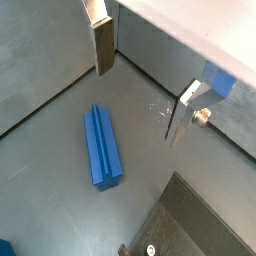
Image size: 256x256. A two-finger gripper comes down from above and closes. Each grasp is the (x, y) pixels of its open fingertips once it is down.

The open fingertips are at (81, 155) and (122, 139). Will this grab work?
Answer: Yes

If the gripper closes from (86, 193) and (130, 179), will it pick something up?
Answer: No

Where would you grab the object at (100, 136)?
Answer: [[82, 155], [121, 141]]

